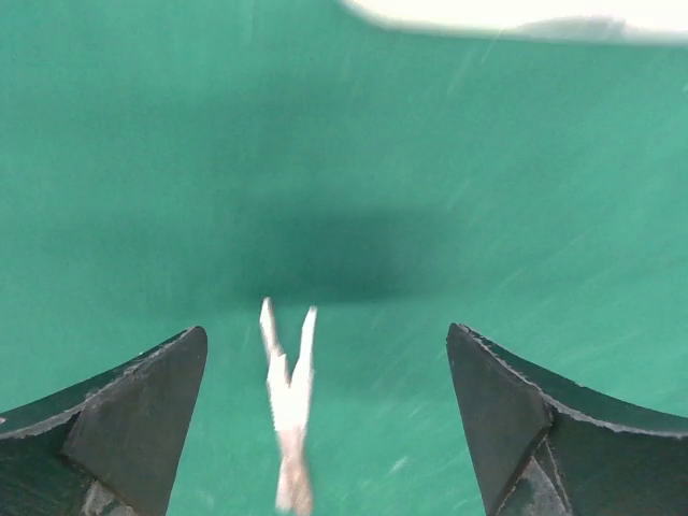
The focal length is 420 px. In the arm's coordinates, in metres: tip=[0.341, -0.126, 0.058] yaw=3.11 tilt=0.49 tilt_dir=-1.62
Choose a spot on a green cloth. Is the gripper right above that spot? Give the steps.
Green cloth: at (209, 156)
Spot straight below the gripper: (330, 284)
Gap right in the image: about -0.048 m
Gap up in the image: about 0.056 m
Image right, in the arm's axes = (cos(yaw), sin(yaw)) = (cos(3.11), sin(3.11)) = (-1.000, 0.032)
Image up, in the arm's axes = (-sin(yaw), cos(yaw)) = (-0.032, -1.000)
Move = gap right * image right + gap up * image up = -0.048 * (-1.000, 0.032) + 0.056 * (-0.032, -1.000) = (0.046, -0.058) m
Target = tip + move = (0.341, -0.126) + (0.046, -0.058) = (0.387, -0.184) m
Length of the move = sqrt(0.046^2 + (-0.058)^2) = 0.074 m
Lined up (within 0.02 m)? 0.074 >= 0.02, so no
